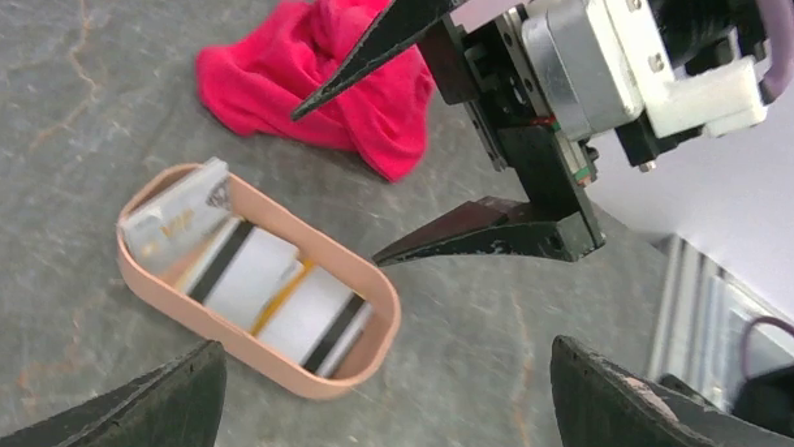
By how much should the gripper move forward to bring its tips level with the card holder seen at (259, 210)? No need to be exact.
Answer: About 22 cm, forward only.
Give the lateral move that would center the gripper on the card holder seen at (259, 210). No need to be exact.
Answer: Should be 9 cm left.
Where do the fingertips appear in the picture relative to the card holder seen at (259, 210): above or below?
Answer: The fingertips appear below the card holder seen at (259, 210) in the picture.
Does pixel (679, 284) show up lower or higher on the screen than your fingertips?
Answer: Pixel (679, 284) is higher in the 2D image.
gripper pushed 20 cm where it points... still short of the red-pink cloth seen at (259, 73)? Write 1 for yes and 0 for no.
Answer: 1
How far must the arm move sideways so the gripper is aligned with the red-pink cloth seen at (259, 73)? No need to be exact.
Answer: 11 cm left, approximately.
